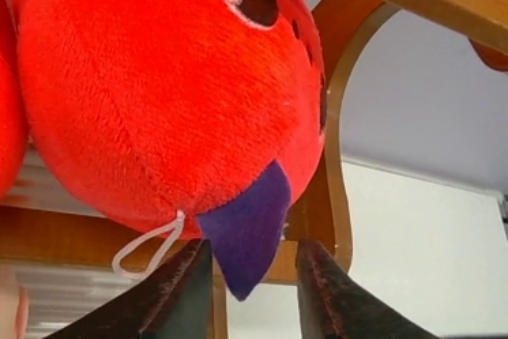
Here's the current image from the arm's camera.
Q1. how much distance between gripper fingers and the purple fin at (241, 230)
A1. 0.7cm

